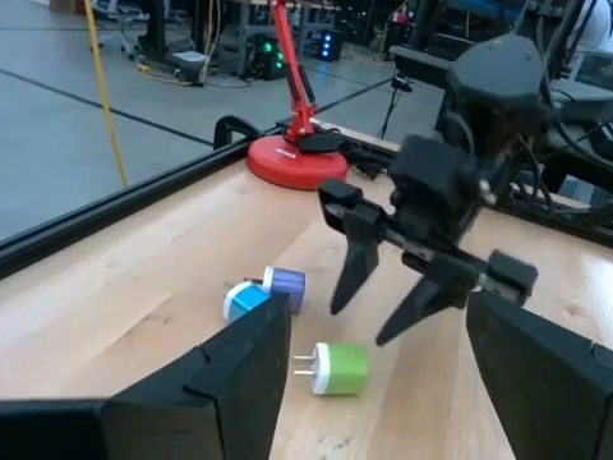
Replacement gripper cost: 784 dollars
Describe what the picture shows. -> A black robot gripper reaches over a wooden table with three small colourful plug adapters on it, with a red-based stand and a workshop floor behind.
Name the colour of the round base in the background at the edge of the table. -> Red
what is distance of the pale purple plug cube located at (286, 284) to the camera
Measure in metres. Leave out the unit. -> 0.34
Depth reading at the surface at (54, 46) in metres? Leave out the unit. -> 4.11
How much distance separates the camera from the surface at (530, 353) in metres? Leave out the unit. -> 0.07
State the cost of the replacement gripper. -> The replacement gripper costs 784 dollars.
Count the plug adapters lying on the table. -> Three
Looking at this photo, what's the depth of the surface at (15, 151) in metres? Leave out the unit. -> 2.22
